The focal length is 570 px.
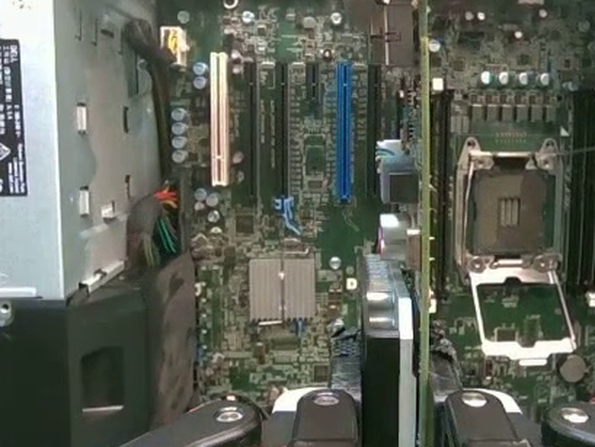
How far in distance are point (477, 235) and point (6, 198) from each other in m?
0.283

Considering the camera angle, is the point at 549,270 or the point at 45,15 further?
the point at 549,270

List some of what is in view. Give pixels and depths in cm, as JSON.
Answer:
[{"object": "motherboard", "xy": [293, 115], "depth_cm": 38.4}]

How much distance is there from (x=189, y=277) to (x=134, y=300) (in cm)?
8.6

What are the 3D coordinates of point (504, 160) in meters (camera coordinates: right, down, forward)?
(0.142, -0.043, 0.380)

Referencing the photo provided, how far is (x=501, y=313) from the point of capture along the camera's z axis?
401 mm

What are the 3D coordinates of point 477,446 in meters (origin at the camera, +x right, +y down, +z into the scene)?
(0.028, 0.035, 0.089)

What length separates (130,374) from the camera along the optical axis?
0.940ft

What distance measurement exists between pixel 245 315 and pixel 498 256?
0.593ft

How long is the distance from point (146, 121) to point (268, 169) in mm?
83

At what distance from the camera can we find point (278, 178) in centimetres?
39.1

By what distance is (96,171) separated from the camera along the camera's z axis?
29.2cm

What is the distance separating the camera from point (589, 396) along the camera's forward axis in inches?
16.01

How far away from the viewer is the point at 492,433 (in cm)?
9.4

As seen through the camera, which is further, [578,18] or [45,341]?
[578,18]

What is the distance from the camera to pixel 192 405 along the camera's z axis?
0.415 metres

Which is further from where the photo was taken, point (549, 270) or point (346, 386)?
point (549, 270)

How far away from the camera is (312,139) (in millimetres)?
387
